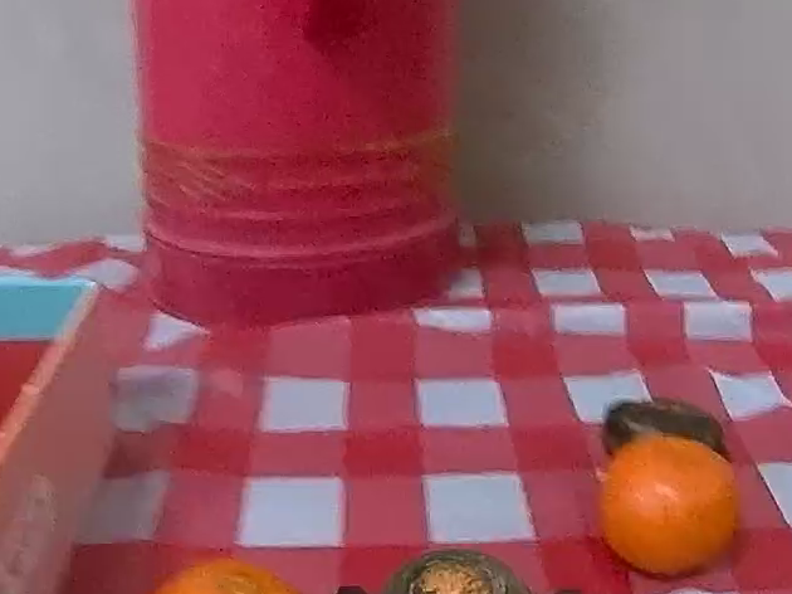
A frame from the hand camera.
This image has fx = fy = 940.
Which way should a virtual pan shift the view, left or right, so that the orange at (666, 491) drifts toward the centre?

Right.

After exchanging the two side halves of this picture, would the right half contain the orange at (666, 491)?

No.

